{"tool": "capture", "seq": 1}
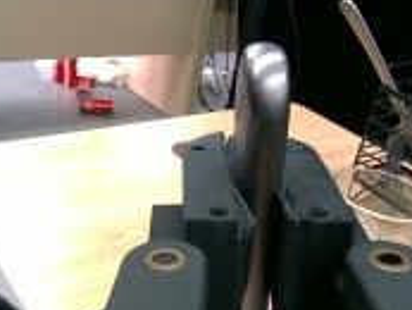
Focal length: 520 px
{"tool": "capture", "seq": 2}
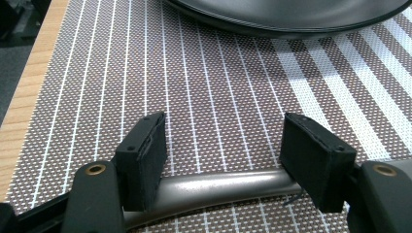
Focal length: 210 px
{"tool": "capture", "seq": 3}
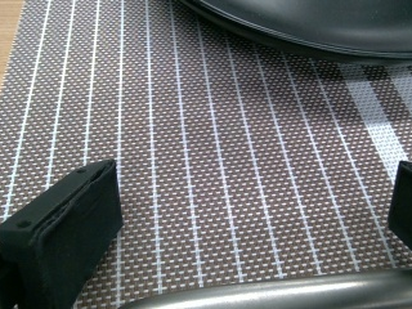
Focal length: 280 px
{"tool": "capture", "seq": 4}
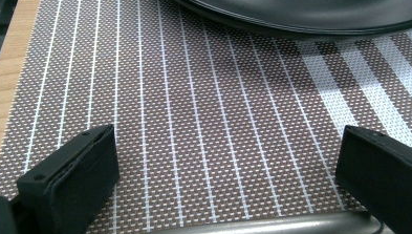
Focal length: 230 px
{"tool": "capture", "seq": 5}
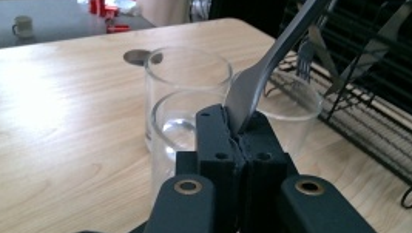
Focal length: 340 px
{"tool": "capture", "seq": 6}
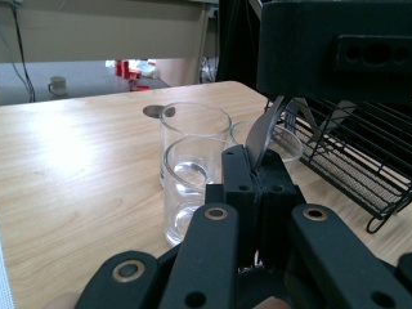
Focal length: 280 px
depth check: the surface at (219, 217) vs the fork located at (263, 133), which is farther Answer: fork located at (263, 133)
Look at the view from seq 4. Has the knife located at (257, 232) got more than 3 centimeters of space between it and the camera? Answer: Yes.
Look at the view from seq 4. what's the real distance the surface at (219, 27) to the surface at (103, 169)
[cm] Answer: 10.4
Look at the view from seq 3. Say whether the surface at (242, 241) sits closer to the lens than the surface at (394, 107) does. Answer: Yes.
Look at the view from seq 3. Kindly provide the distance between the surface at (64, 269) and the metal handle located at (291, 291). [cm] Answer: 6.1
